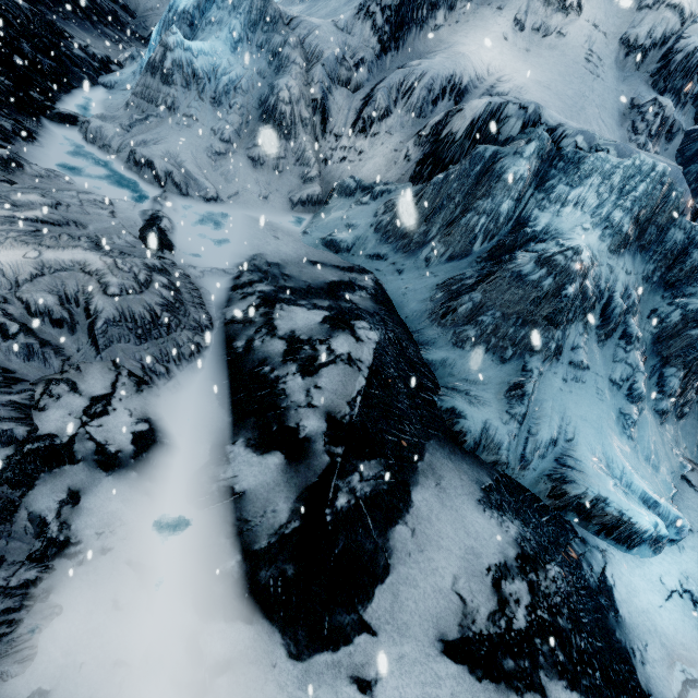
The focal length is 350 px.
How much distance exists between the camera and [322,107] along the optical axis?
457 inches

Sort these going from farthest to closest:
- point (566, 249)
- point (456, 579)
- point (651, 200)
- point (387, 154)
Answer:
point (387, 154) > point (651, 200) > point (566, 249) > point (456, 579)

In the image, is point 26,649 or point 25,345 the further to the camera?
point 25,345

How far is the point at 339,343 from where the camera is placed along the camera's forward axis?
6.38 meters

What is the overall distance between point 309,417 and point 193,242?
604 cm

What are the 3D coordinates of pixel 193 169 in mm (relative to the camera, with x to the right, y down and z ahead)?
(-4557, -5261, 10234)

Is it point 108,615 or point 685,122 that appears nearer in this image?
point 108,615

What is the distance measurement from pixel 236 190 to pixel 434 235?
6.25 m

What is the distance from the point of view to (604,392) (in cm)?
820

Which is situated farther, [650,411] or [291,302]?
[650,411]

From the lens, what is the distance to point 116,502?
4.53 meters

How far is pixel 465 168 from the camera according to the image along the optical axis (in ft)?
31.1

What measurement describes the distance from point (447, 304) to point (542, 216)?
3571 mm

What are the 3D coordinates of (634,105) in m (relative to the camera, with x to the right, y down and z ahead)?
(12.66, -10.82, 15.49)

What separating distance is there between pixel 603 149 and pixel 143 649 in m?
13.2

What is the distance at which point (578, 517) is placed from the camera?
6684mm

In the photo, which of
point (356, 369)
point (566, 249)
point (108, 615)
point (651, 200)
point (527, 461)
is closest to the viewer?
point (108, 615)

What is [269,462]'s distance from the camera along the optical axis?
519cm

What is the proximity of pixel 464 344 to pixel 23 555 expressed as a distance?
7.95m

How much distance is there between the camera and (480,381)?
7766 mm

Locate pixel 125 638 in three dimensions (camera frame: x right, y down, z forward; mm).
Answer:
(-2460, 3194, 3850)

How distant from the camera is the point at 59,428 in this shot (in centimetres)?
452

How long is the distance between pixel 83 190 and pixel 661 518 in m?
15.0
